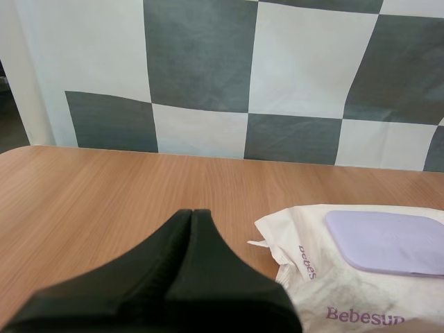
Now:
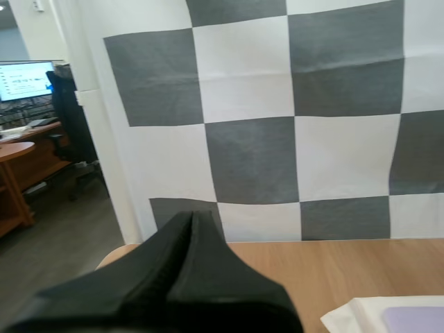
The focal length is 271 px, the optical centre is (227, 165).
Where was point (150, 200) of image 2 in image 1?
[66, 93]
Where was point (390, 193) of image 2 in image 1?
[343, 117]
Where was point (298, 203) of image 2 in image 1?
[246, 114]
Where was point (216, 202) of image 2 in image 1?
[151, 103]
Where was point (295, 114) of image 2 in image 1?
[259, 0]
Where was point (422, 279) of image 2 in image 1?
[358, 201]
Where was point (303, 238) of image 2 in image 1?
[246, 157]
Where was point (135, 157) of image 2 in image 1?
[44, 24]
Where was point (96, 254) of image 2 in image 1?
hidden
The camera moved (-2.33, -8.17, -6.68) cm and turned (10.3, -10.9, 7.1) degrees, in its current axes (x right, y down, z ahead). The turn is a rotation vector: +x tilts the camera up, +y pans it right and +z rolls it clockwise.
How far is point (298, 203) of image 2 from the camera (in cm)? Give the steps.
Same point in image 1: (246, 114)
Lens distortion: small
Corrected for the turn = (246, 114) rotated by (-10.3, 10.9, -7.1) degrees = (295, 157)
Disparity in y = 157 - 203 = -46 px
Pixels from centre = 157 - 165 = -8 px
Depth = (focal length × move down - pixels from centre × move ahead) / disparity = (271 × (-8.17) - (-8) × (-6.68)) / (-46) = (-2214.07 - 53.44) / (-46) = -2267.51 / (-46) = 49.3 cm
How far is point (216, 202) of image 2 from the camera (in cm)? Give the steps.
Same point in image 1: (151, 103)
Lens distortion: small
Corrected for the turn = (151, 103) rotated by (-10.3, 10.9, -7.1) degrees = (202, 160)
Disparity in y = 160 - 202 = -42 px
Pixels from centre = 160 - 165 = -5 px
Depth = (focal length × move down - pixels from centre × move ahead) / disparity = (271 × (-8.17) - (-5) × (-6.68)) / (-42) = (-2214.07 - 33.4) / (-42) = -2247.47 / (-42) = 53.5 cm
